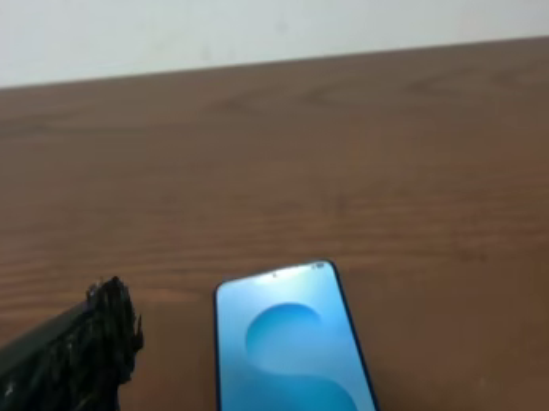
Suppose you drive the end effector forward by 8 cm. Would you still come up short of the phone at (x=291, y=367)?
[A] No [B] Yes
[B] Yes
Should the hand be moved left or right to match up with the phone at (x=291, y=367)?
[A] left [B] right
[A] left
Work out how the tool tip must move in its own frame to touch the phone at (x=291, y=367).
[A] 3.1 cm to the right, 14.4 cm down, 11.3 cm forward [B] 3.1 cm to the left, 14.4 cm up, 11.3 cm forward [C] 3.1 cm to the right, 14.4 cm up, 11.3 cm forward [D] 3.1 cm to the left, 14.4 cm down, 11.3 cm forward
[D] 3.1 cm to the left, 14.4 cm down, 11.3 cm forward
